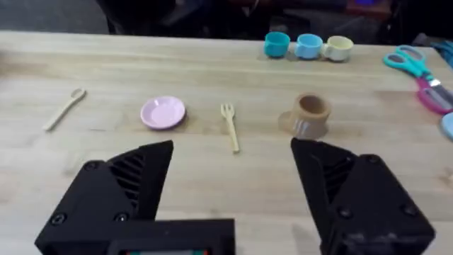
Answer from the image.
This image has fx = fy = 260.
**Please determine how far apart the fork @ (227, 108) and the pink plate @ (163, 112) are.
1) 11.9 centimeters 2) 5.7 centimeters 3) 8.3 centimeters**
1

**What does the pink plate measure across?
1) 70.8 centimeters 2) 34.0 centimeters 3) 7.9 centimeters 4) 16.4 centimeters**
3

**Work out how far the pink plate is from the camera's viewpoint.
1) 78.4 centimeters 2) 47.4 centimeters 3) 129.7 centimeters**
2

